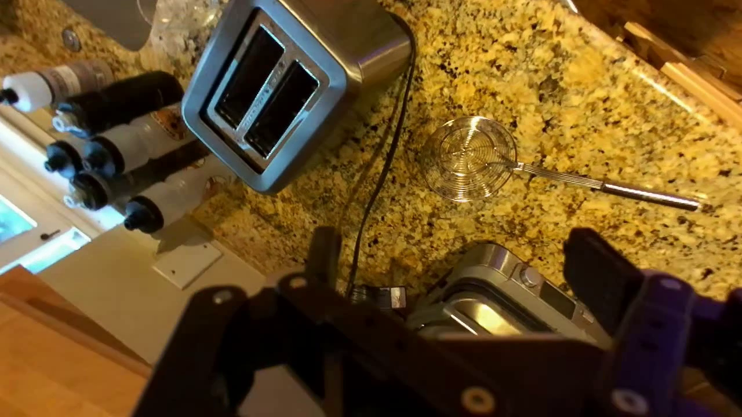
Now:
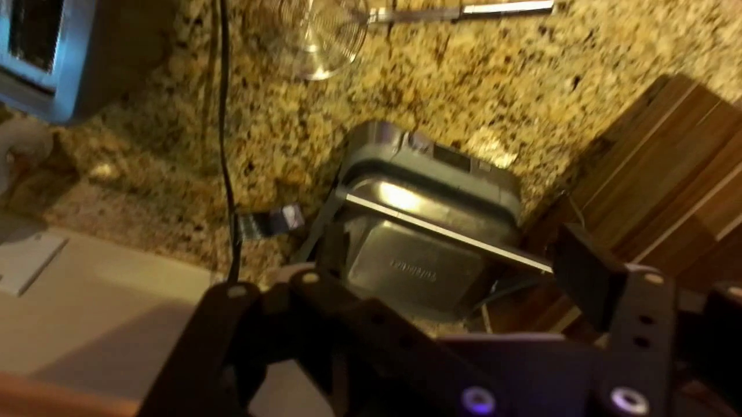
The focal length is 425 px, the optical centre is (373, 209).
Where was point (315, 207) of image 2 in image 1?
[418, 291]
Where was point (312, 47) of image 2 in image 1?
[459, 173]
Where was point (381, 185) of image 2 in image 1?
[481, 308]
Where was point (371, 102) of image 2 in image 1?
[496, 227]
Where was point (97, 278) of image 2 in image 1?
hidden
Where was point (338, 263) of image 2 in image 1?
on the gripper
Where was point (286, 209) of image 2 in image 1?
[394, 289]
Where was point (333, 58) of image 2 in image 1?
[474, 185]
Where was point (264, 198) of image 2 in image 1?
[377, 268]
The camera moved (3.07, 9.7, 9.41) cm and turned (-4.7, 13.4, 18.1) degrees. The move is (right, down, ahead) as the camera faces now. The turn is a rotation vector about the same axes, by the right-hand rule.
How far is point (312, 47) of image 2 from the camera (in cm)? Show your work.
Same point in image 1: (459, 173)
Lens distortion: small
With the camera's turn undone = (459, 173) rotated by (4.7, -13.4, -18.1) degrees = (340, 129)
Shift in y = 129 - 47 = 82 px
Pixels from centre = 129 - 209 = -80 px
Depth = (focal length * move down - pixels from centre * move ahead) / shift = (425 * 9.7 - (-80) * 9.41) / 82 = (4122.5 - (-752.8)) / 82 = 4875.3 / 82 = 59.5 cm
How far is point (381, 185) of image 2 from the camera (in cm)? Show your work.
Same point in image 1: (481, 308)
Lens distortion: small
With the camera's turn undone = (481, 308) rotated by (4.7, -13.4, -18.1) degrees = (399, 248)
Shift in y = 248 - 185 = 63 px
Pixels from centre = 248 - 209 = 39 px
Depth = (focal length * move down - pixels from centre * move ahead) / shift = (425 * 9.7 - 39 * 9.41) / 63 = (4122.5 - 366.99) / 63 = 3755.51 / 63 = 59.6 cm
